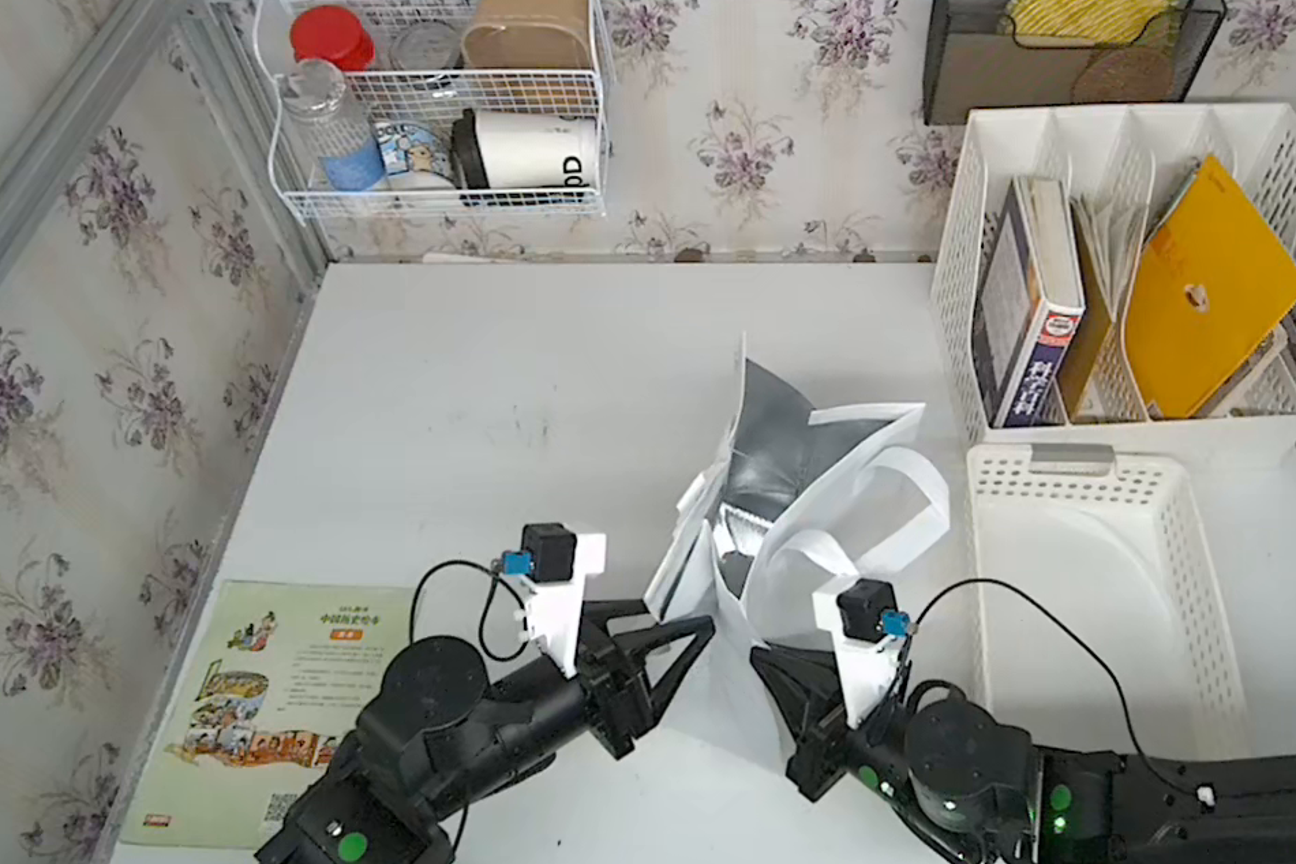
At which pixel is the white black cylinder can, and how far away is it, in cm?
(516, 149), 95.1 cm
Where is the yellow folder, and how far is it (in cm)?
(1213, 283), 98.8 cm
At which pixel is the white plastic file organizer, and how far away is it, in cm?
(1112, 279), 89.4 cm
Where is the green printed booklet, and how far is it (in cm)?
(277, 676), 89.6 cm
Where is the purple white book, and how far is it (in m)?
(1023, 329), 0.890 m
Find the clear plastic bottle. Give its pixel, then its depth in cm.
(330, 139), 92.8 cm
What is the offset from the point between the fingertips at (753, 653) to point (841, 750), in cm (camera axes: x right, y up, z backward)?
5.8, -4.0, 7.7
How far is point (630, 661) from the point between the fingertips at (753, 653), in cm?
13.2
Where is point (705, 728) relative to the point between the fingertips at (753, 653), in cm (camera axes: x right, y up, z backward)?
-4.1, -9.7, -11.2
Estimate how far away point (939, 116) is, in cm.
100.6
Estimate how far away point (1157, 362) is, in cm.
103.7
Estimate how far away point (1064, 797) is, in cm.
60.2
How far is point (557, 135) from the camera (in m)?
0.945
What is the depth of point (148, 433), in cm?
94.5
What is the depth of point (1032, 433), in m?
0.962
